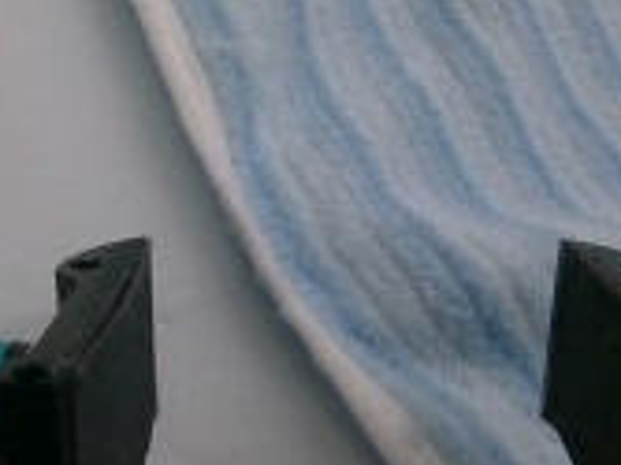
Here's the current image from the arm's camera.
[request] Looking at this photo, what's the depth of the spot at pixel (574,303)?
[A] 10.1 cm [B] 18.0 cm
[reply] [A]
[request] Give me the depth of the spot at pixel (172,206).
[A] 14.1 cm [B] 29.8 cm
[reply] [A]
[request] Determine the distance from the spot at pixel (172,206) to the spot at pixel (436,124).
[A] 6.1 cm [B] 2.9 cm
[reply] [A]
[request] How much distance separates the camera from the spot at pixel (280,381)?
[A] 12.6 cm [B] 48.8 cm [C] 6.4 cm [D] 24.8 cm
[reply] [A]
